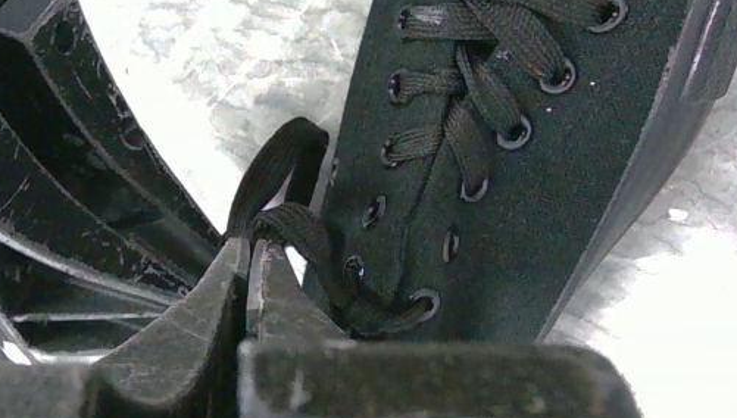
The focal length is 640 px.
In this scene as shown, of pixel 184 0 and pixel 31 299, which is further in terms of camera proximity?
pixel 184 0

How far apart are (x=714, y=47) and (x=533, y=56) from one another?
0.124 ft

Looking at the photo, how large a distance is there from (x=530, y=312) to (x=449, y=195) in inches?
1.64

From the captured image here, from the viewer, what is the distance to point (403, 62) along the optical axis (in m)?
0.164

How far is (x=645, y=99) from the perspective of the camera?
0.153 metres

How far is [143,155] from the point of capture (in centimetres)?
16.6

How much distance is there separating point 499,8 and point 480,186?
4.2 centimetres

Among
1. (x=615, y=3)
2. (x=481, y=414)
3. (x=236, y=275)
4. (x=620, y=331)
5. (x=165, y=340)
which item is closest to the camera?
(x=481, y=414)

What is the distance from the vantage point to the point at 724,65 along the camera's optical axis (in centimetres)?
15.4

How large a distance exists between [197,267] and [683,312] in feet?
0.446

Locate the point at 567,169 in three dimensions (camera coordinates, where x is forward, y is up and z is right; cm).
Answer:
(16.1, 1.0, 4.7)

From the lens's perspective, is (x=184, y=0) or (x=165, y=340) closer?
(x=165, y=340)

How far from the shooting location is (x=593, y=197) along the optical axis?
6.42 inches

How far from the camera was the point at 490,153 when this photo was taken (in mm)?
161

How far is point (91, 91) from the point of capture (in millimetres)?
151

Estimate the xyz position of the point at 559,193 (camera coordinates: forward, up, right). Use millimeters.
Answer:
(163, 4, 46)

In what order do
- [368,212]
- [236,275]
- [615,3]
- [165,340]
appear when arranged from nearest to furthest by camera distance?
1. [165,340]
2. [236,275]
3. [615,3]
4. [368,212]

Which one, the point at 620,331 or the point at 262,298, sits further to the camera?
the point at 620,331

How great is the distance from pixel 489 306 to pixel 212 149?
0.443ft

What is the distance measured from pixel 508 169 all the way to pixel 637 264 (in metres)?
0.058

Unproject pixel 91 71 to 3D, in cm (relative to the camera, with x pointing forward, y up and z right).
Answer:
(15.0, 3.4, -6.9)

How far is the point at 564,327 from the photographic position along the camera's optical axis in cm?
20.7

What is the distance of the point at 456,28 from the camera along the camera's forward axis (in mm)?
152
